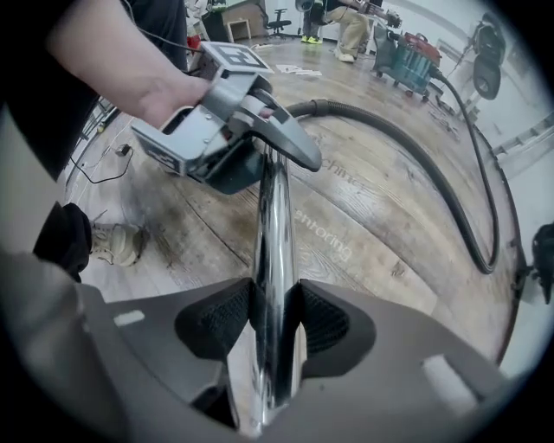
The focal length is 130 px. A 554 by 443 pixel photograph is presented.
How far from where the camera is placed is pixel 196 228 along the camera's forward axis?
0.810 ft

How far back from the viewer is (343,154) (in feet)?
0.928

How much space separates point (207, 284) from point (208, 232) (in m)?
0.100

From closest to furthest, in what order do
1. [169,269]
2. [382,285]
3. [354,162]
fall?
[382,285] → [169,269] → [354,162]

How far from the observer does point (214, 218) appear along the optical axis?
0.251 metres

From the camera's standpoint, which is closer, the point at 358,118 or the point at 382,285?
the point at 382,285

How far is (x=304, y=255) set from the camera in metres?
0.218

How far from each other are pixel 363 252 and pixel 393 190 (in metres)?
0.173

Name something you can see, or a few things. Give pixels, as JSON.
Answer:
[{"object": "beige shoe", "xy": [117, 242]}, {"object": "teal vacuum cleaner", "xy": [407, 56]}, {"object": "wand", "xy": [275, 252]}]

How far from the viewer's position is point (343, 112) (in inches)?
12.14

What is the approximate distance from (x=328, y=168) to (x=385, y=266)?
9.22 inches

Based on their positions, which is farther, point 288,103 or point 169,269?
point 288,103

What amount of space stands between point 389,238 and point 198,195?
421mm

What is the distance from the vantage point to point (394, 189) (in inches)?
9.63

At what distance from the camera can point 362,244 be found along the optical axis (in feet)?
0.708

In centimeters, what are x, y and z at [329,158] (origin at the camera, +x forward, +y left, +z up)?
(28.0, -12.2, 14.1)

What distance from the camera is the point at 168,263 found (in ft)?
0.745

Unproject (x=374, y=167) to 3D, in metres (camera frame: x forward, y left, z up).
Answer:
(0.267, -0.239, 0.127)
